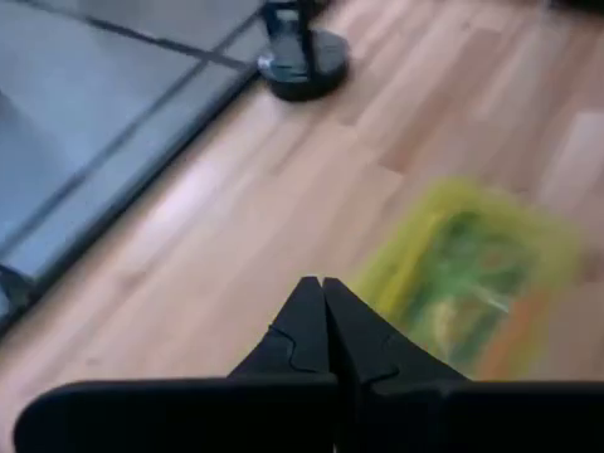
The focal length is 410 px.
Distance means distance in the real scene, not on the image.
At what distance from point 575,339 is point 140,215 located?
484mm

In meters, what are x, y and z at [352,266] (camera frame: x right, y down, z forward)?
(0.052, 0.041, 0.424)

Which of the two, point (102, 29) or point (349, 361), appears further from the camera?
point (102, 29)

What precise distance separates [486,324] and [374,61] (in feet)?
1.34

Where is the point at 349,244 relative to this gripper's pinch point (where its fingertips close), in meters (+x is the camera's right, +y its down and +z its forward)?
(0.043, 0.000, 0.329)

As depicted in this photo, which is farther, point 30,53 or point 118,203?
point 30,53

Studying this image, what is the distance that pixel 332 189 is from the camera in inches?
19.01

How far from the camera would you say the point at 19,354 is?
17.22 inches

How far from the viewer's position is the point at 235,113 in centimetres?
59.3

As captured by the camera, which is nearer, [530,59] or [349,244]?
[349,244]

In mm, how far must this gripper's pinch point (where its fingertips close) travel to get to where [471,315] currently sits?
309

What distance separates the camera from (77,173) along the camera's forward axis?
197.9 centimetres

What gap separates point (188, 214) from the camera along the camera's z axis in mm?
504

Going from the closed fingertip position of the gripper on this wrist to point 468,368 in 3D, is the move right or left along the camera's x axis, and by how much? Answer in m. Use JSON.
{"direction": "right", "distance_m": 0.136}

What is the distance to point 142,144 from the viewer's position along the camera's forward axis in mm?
1999

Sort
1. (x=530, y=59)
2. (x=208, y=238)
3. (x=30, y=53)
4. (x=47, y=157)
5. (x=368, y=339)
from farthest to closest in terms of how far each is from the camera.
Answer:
(x=30, y=53) > (x=47, y=157) > (x=530, y=59) > (x=208, y=238) > (x=368, y=339)

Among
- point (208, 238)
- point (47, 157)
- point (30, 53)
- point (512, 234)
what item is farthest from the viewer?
point (30, 53)

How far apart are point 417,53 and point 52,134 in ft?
7.34

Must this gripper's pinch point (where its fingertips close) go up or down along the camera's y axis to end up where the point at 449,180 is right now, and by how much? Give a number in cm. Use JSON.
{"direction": "up", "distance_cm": 7.1}

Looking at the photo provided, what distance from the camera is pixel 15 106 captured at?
7.890ft

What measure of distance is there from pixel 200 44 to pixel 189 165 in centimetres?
214.3

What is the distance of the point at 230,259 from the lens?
0.46 m

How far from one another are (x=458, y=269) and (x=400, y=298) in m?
0.06

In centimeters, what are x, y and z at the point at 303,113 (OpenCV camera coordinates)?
(0.2, -15.6, 56.5)

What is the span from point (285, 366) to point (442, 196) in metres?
0.42

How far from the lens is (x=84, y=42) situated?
2660mm

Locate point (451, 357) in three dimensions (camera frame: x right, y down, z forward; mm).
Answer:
(130, 115, 357)
